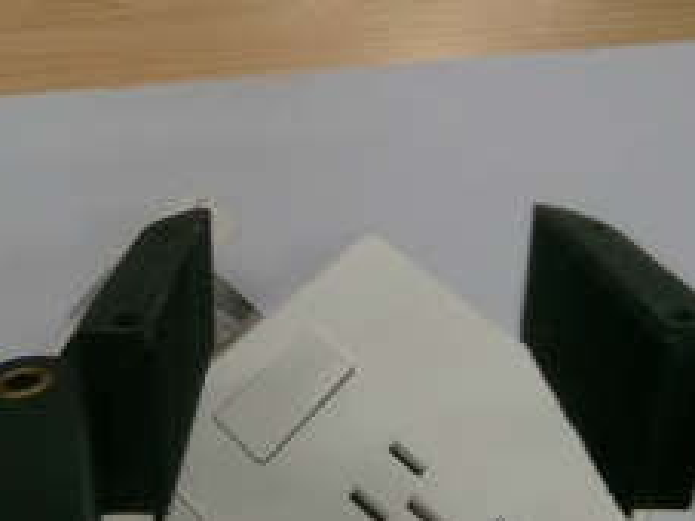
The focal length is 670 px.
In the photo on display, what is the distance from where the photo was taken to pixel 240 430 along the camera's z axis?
130 mm

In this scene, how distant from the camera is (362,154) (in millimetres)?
223

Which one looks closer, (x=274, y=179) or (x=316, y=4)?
(x=274, y=179)

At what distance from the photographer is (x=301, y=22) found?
0.302m

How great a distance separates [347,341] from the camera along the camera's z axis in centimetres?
14.8

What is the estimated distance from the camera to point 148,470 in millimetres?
76

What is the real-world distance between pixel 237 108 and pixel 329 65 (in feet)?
0.248

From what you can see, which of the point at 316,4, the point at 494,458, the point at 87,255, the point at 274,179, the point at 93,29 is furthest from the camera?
the point at 316,4

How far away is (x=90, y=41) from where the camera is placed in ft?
0.864

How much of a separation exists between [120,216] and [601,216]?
156 millimetres

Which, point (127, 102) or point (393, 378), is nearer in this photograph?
point (393, 378)

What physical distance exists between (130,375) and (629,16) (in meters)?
0.375

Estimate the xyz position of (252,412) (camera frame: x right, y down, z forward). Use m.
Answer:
(-0.019, 0.030, 0.132)

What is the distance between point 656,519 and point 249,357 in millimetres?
106

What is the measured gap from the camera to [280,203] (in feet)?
0.664

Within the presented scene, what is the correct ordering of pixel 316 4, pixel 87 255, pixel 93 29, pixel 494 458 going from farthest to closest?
pixel 316 4, pixel 93 29, pixel 87 255, pixel 494 458

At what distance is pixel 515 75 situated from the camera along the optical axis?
27.0cm

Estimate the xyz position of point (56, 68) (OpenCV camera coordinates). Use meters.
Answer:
(-0.114, -0.075, 0.249)

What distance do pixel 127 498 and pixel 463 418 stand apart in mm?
82

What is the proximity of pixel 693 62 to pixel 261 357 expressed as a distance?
0.860ft

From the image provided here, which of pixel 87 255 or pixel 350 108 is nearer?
pixel 87 255

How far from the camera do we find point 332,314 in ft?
0.498

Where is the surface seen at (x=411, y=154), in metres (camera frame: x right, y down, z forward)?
(0.022, -0.036, 0.228)
